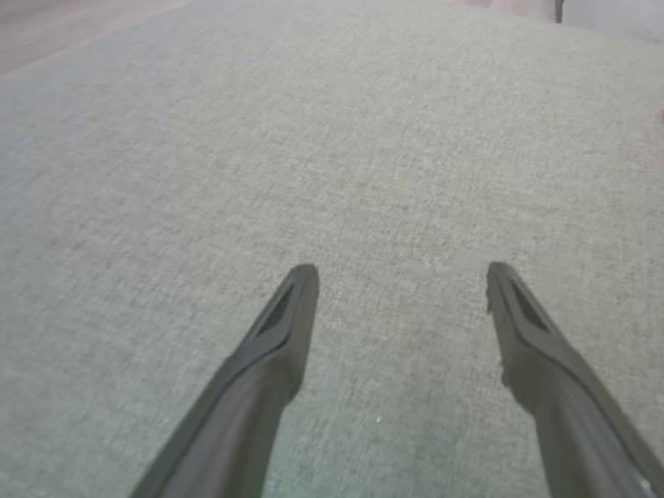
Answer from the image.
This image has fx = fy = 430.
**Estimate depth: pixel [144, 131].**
0.214 meters.

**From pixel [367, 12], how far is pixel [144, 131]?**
0.209 meters.

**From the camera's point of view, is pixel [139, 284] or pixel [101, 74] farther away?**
Pixel [101, 74].

